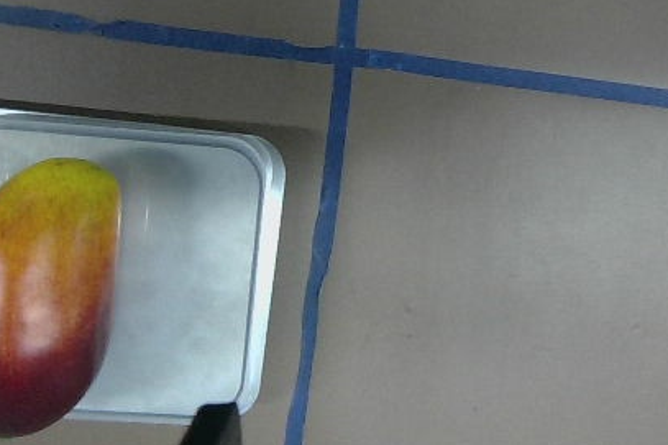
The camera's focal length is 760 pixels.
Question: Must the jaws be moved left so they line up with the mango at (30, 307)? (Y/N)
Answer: Y

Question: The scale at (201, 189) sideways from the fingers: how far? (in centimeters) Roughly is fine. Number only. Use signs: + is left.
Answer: +11

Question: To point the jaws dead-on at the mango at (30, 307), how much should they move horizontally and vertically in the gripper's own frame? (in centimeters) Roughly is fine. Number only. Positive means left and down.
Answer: +16, +2

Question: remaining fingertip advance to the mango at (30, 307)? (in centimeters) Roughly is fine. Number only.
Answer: 13

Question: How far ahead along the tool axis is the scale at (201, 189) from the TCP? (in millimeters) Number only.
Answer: 208

